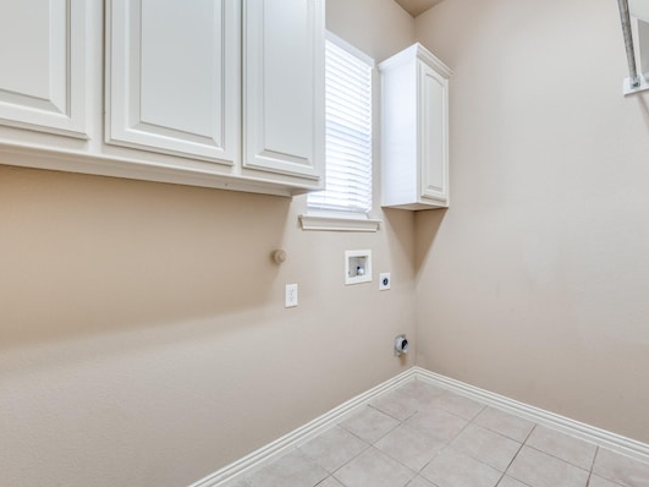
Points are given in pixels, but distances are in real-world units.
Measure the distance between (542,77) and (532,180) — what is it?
25.3 inches

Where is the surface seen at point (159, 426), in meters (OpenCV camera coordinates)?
(-0.67, 0.75, 1.39)

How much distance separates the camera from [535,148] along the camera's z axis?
1.92m

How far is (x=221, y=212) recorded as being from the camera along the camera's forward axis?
1.55 metres

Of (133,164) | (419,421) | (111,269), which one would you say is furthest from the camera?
(419,421)

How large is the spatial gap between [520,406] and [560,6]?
2.52 m

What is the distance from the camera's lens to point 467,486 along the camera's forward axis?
1.46 meters

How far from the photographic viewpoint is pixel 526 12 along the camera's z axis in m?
1.95

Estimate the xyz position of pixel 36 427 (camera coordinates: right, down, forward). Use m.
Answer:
(-0.95, 0.61, 1.16)

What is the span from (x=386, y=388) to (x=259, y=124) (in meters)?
2.00

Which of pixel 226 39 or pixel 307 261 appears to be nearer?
pixel 226 39

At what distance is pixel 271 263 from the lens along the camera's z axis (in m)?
1.73

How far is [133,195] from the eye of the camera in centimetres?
132

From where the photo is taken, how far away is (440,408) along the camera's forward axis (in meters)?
2.13

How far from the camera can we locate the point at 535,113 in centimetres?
191

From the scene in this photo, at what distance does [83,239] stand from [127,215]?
0.16m

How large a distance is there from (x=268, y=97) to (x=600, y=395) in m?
2.33

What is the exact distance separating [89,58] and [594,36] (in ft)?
7.90

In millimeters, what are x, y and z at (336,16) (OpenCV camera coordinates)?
(86, -1461, 2035)

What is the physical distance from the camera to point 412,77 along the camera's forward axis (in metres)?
2.11

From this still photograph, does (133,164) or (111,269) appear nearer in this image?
(133,164)

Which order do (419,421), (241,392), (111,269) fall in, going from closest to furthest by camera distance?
(111,269)
(241,392)
(419,421)

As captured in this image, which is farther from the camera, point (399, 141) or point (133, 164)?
point (399, 141)
